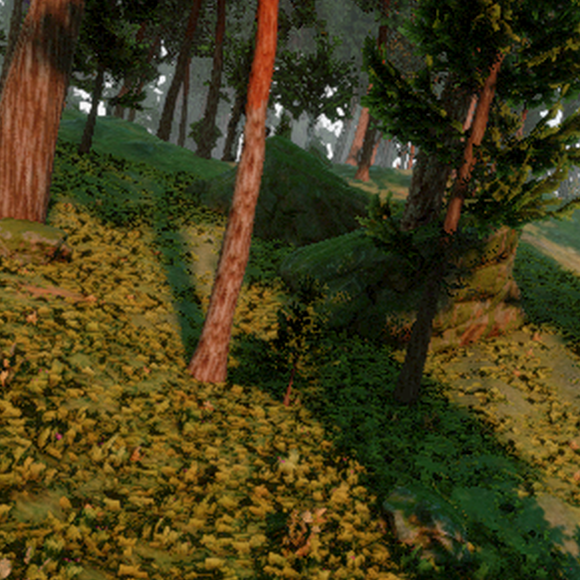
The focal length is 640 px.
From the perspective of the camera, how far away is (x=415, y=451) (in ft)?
55.1

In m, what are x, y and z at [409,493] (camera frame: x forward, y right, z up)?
(12.74, 2.52, -4.26)

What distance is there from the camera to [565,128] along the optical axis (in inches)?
696

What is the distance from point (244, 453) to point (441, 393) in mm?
9223

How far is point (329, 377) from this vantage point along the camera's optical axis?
66.9 feet

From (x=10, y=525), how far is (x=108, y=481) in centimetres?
251

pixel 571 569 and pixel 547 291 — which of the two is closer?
pixel 571 569

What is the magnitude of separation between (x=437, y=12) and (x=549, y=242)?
4739cm

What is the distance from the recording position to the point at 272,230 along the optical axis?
1302 inches

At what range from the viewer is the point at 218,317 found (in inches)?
696

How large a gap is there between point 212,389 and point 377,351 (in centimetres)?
798

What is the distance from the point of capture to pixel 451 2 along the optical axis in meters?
17.2

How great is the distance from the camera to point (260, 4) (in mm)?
17744

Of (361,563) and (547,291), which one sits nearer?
(361,563)

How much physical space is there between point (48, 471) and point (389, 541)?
20.3 feet

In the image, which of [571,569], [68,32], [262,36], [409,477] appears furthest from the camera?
[68,32]

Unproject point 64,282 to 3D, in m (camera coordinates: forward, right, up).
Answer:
(20.76, -6.52, 0.10)

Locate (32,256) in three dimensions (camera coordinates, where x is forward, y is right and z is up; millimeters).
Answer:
(21799, -7731, 901)

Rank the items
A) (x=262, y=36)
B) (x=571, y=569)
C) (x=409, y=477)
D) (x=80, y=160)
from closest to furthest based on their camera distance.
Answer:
(x=571, y=569), (x=409, y=477), (x=262, y=36), (x=80, y=160)

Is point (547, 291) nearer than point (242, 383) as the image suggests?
No

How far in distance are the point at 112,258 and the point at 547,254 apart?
2641 centimetres

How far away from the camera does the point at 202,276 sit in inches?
1069

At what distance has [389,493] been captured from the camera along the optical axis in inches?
516
